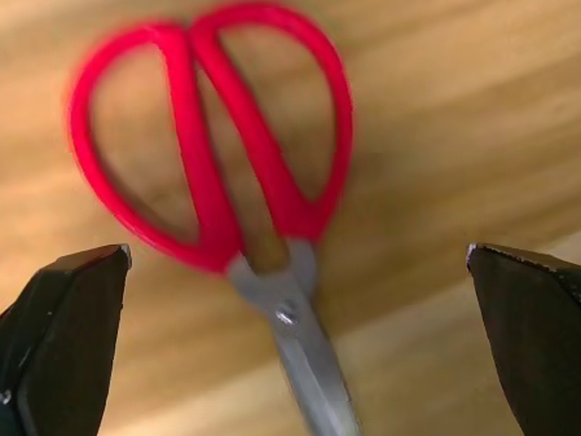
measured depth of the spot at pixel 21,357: 6.2 centimetres
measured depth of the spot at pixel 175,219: 15.9 centimetres
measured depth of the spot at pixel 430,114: 17.5 centimetres
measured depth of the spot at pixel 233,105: 16.4 centimetres
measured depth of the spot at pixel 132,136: 16.4 centimetres
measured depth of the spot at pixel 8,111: 16.3 centimetres
